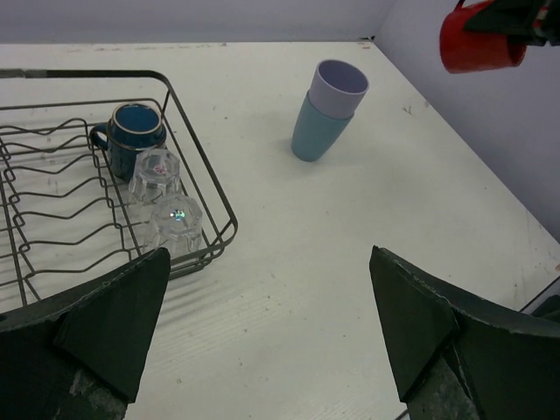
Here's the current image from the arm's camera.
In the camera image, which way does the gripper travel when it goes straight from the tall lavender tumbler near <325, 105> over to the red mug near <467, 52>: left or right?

right

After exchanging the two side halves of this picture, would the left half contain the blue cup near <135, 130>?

no

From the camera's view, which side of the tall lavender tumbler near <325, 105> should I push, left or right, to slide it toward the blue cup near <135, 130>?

right

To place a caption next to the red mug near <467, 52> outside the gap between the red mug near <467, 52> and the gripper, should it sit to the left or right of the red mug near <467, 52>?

right

